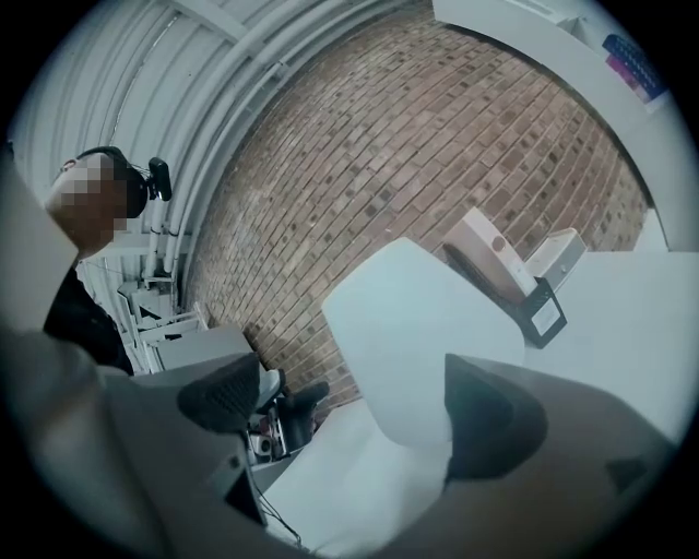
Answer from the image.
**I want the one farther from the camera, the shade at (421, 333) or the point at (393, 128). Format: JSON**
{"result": "point at (393, 128)"}

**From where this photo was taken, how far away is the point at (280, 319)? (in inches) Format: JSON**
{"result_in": 32.1}

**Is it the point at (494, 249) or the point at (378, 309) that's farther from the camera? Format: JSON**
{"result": "point at (494, 249)"}

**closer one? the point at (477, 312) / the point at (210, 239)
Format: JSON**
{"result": "point at (477, 312)"}

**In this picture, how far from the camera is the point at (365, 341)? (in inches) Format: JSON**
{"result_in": 6.1}

